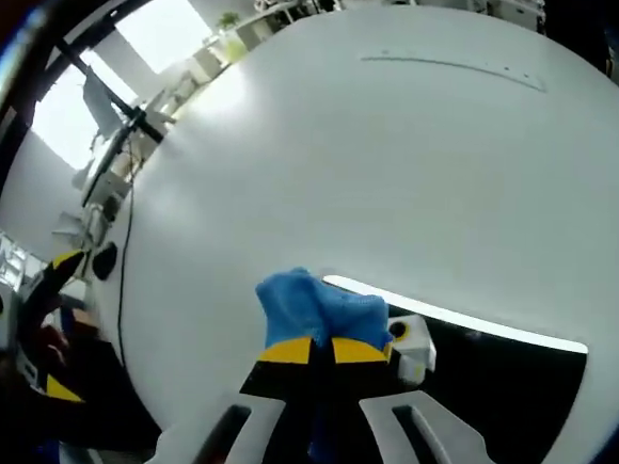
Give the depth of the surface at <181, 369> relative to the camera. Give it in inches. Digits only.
6

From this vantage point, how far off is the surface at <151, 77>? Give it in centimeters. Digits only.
276

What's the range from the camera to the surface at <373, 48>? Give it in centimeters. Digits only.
29

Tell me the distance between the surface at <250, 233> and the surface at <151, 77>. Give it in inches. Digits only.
196

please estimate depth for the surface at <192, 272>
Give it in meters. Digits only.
0.21

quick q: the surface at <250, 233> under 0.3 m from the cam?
yes

